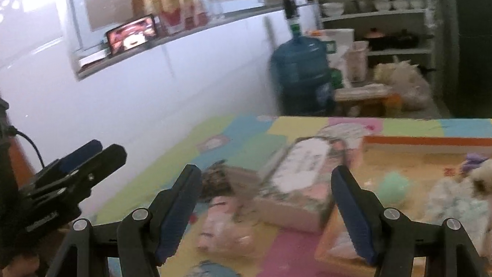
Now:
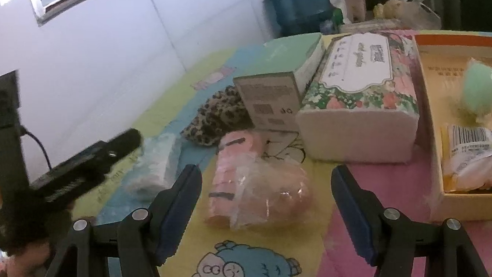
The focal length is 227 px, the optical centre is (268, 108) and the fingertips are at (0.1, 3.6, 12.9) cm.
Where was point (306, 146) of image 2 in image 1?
[259, 215]
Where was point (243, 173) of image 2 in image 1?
[220, 225]
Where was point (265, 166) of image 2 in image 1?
[231, 224]
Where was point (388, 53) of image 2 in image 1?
[322, 163]
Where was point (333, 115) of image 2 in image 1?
[271, 204]
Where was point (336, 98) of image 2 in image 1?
[274, 194]
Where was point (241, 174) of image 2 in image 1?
[219, 226]
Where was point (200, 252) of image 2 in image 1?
[190, 264]
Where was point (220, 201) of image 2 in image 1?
[206, 238]
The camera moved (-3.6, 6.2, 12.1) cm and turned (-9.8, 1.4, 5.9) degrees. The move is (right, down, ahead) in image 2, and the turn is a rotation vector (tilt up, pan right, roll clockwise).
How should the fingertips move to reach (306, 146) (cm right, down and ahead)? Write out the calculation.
In image 1: (259, 215)
Lens distortion: small
With the camera's turn undone = (259, 215) rotated by (9.8, -1.4, -5.9) degrees = (263, 171)
Parallax in x = 263 - 306 = -43 px
Pixels from centre = 263 - 268 = -5 px
Depth = (focal length * move right - pixels from centre * move ahead) / parallax = (227 * (-3.6) - (-5) * 12.1) / (-43) = (-817.2 - (-60.5)) / (-43) = -756.7 / (-43) = 17.6 cm
Right of the camera: about 3.0 cm
Down from the camera: about 3.1 cm
From the fingertips = (right, down, depth) - fingertips = (3.0, 3.1, 17.6) - (0.1, 3.6, 12.9) = (2.9, -0.5, 4.7) cm
If I closed now, would that point be between the fingertips? no
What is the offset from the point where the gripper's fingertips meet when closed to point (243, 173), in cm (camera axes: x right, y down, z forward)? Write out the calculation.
In image 1: (220, 225)
Lens distortion: too large to triangulate
Depth by eye: about 14.4 cm
Right of the camera = (x - centre x) * depth / focal length = (243 - 268) * 14.4 / 227 = -1.6 cm
Down from the camera = (y - centre y) * depth / focal length = (173 - 108) * 14.4 / 227 = 4.1 cm
From the fingertips = (right, down, depth) - fingertips = (-1.6, 4.1, 14.4) - (0.1, 3.6, 12.9) = (-1.7, 0.5, 1.5) cm
If I closed now, would that point be between the fingertips? maybe
